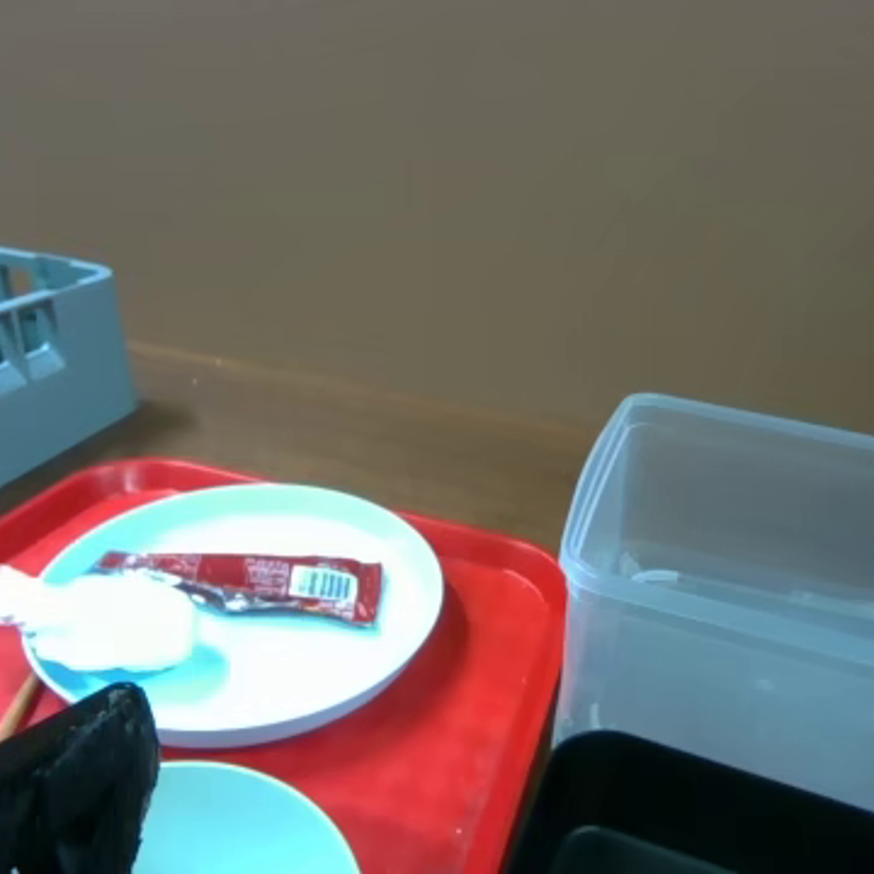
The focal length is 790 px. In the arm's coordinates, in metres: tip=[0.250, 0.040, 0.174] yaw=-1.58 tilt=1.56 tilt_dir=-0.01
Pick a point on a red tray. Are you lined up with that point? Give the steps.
Red tray: pixel (413, 768)
Going straight down, the gripper lands: below the picture
Gap right in the picture ≈ -0.027 m
Gap up in the picture ≈ 0.155 m
Picture right, in the arm's axes = (cos(yaw), sin(yaw)) = (cos(-1.58), sin(-1.58)) = (-0.009, -1.000)
Picture up, in the arm's axes = (-sin(yaw), cos(yaw)) = (1.000, -0.009)
Move = gap right * picture right + gap up * picture up = -0.027 * (-0.009, -1.000) + 0.155 * (1.000, -0.009) = (0.155, 0.026) m
Goal = tip + move = (0.250, 0.040) + (0.155, 0.026) = (0.405, 0.066) m
Distance to move = sqrt(0.155^2 + 0.026^2) = 0.157 m
Lined up (within 0.02 m)? 0.157 >= 0.02, so no
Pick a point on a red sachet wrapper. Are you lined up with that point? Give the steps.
Red sachet wrapper: pixel (241, 583)
Going straight down, the gripper lands: below the picture
Gap right in the picture ≈ -0.123 m
Gap up in the picture ≈ 0.239 m
Picture right, in the arm's axes = (cos(yaw), sin(yaw)) = (cos(-1.58), sin(-1.58)) = (-0.009, -1.000)
Picture up, in the arm's axes = (-sin(yaw), cos(yaw)) = (1.000, -0.009)
Move = gap right * picture right + gap up * picture up = -0.123 * (-0.009, -1.000) + 0.239 * (1.000, -0.009) = (0.240, 0.121) m
Goal = tip + move = (0.250, 0.040) + (0.240, 0.121) = (0.490, 0.161) m
Distance to move = sqrt(0.240^2 + 0.121^2) = 0.269 m
Lined up (within 0.02 m)? 0.269 >= 0.02, so no
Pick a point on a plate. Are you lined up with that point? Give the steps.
Plate: pixel (280, 671)
Going straight down, the gripper lands: below the picture
Gap right in the picture ≈ -0.092 m
Gap up in the picture ≈ 0.196 m
Picture right, in the arm's axes = (cos(yaw), sin(yaw)) = (cos(-1.58), sin(-1.58)) = (-0.009, -1.000)
Picture up, in the arm's axes = (-sin(yaw), cos(yaw)) = (1.000, -0.009)
Move = gap right * picture right + gap up * picture up = -0.092 * (-0.009, -1.000) + 0.196 * (1.000, -0.009) = (0.197, 0.090) m
Goal = tip + move = (0.250, 0.040) + (0.197, 0.090) = (0.447, 0.130) m
Distance to move = sqrt(0.197^2 + 0.090^2) = 0.217 m
Lined up (within 0.02 m)? 0.217 >= 0.02, so no
